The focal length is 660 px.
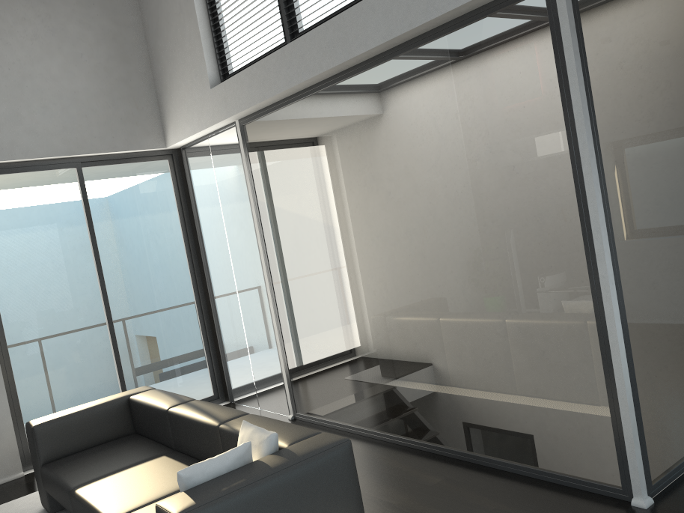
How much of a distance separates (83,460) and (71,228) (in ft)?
8.19

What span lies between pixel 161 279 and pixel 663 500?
16.3 feet

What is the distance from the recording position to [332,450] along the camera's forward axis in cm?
312

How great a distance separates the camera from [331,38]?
4394 mm

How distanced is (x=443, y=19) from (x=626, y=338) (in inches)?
78.5

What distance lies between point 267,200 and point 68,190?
2.00 metres

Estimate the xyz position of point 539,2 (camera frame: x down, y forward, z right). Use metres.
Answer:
(-1.28, 3.31, 0.99)

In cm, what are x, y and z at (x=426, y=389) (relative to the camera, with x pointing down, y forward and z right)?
(91, 450, 58)

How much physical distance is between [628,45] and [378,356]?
2619mm

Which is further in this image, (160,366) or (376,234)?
(160,366)

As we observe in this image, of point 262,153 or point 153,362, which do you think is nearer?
point 262,153

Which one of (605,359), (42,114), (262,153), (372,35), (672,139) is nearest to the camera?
(605,359)

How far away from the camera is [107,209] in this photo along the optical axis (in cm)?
648

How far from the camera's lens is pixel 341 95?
4.66m

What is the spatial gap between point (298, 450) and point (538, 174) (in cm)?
187

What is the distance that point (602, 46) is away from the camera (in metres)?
3.37

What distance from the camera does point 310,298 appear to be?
17.8ft

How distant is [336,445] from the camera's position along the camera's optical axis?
3143mm

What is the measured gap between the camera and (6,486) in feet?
18.3

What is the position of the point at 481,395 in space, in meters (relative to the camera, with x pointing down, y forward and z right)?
(0.86, 4.11, 0.87)

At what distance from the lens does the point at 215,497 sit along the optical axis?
277 cm

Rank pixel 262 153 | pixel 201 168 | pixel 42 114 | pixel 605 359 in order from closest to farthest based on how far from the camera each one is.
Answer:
pixel 605 359 → pixel 262 153 → pixel 42 114 → pixel 201 168

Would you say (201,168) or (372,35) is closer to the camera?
(372,35)
